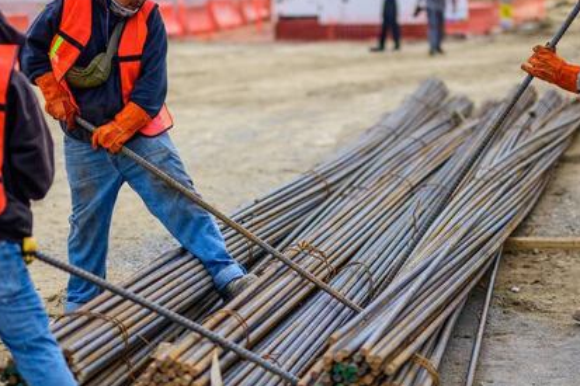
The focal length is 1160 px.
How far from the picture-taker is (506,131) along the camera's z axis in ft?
35.0

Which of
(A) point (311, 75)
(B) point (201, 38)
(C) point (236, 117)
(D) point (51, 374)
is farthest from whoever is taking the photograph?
(B) point (201, 38)

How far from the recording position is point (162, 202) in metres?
6.16

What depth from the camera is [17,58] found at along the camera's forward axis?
14.4 feet

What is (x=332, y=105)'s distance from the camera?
15608 millimetres

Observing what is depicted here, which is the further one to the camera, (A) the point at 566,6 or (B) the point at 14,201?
(A) the point at 566,6

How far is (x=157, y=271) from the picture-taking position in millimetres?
5992

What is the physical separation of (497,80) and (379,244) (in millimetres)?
10332

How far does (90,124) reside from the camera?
598cm

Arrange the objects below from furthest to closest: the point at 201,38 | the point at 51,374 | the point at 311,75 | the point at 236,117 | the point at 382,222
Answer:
the point at 201,38 > the point at 311,75 > the point at 236,117 > the point at 382,222 > the point at 51,374

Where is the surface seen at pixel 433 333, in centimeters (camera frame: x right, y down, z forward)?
(70, 68, 560)

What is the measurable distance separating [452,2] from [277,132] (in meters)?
11.1

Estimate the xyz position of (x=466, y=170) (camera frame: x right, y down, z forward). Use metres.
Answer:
(1.23, -0.16, 7.97)

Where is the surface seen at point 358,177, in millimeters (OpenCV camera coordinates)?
(525, -118, 8795)

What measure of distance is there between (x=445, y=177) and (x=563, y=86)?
2.63 meters

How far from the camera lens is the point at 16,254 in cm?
441

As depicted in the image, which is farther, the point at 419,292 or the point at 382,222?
the point at 382,222

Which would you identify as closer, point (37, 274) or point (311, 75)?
point (37, 274)

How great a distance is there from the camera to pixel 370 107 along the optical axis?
1512cm

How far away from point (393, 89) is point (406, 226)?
31.3 feet

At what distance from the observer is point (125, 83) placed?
6000 millimetres

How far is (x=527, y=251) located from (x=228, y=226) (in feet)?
8.09

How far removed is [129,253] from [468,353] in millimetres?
3093
